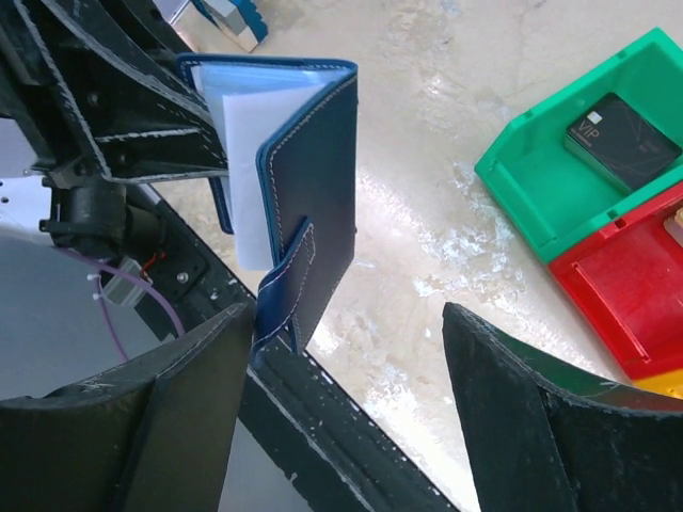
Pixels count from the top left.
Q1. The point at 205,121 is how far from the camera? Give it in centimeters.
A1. That's 18.5 cm.

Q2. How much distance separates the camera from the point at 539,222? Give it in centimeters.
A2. 38.5 cm.

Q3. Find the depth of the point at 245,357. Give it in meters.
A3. The depth is 0.139 m.

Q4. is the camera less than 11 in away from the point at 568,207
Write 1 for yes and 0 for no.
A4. 0

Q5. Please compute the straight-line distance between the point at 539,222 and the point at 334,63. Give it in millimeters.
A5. Best guess: 283 mm.

